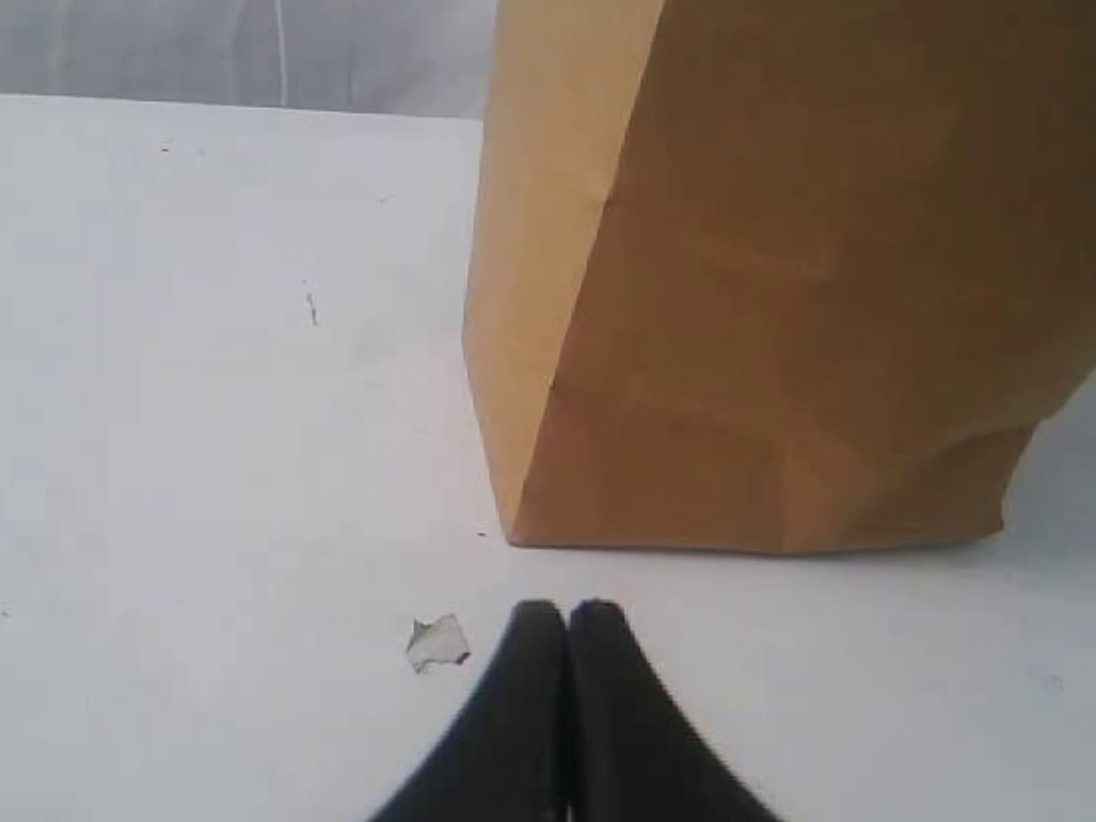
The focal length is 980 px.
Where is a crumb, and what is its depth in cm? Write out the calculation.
Location: (438, 641)
Edges: (406, 649), (464, 636)
Size in the image = √((464 − 406)² + (649 − 636)²) = 59 px
True size ≈ 1.9 cm
Depth = focal length × true size ÷ size in the image = 980 × 1.9 ÷ 59 = 31.6 cm
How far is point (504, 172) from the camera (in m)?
0.335
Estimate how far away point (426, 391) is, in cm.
42.6
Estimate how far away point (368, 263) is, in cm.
51.2
